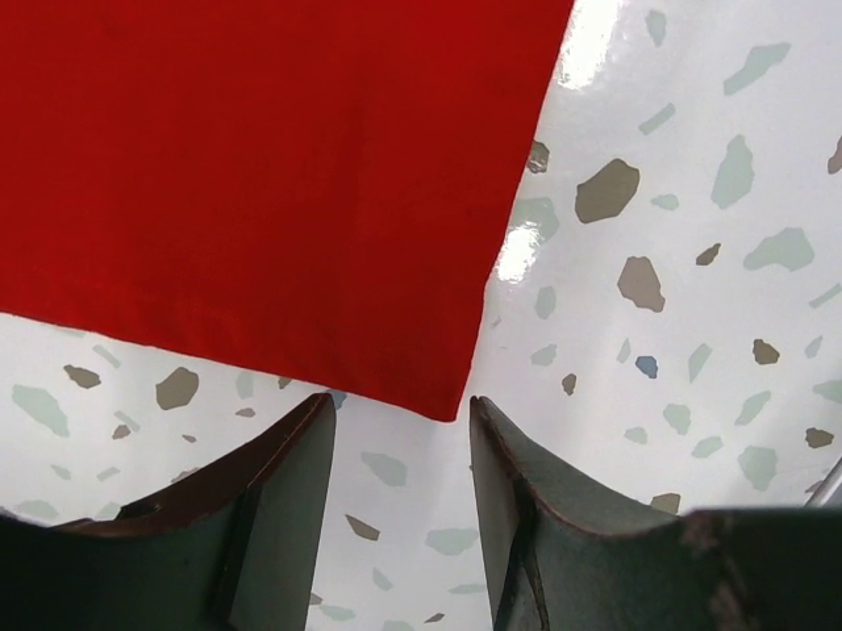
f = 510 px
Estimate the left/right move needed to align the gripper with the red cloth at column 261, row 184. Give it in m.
0.042 left
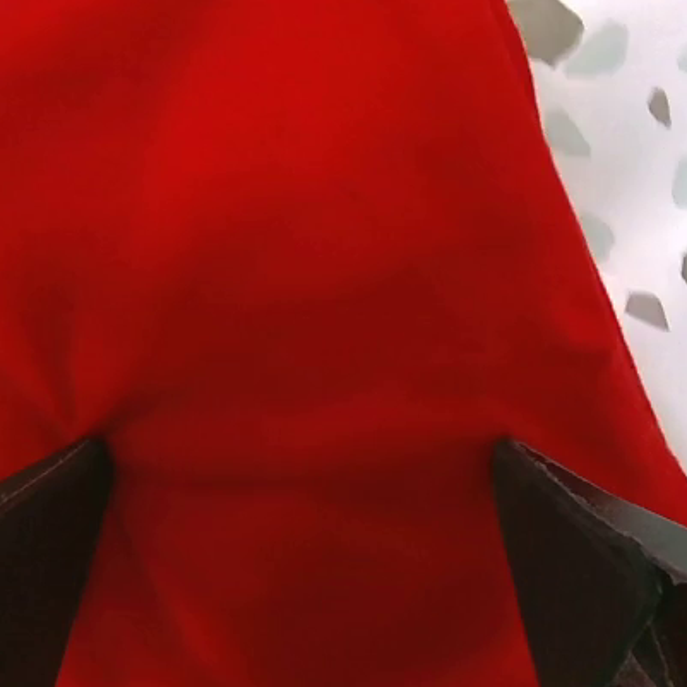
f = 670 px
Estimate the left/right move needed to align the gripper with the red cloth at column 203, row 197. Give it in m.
0.018 left
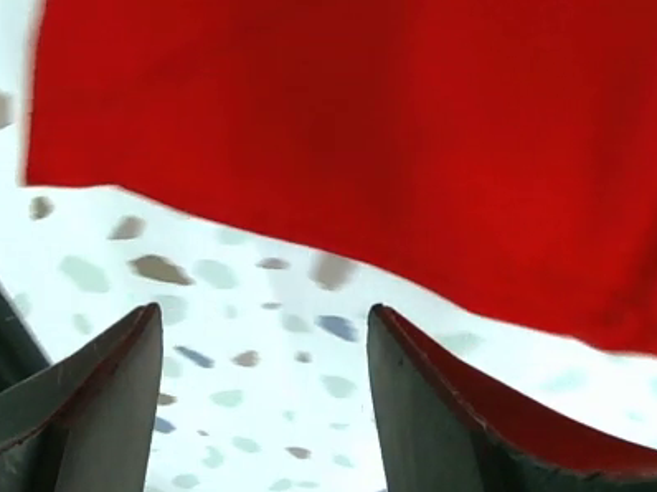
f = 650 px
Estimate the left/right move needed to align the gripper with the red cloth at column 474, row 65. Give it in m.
0.053 right
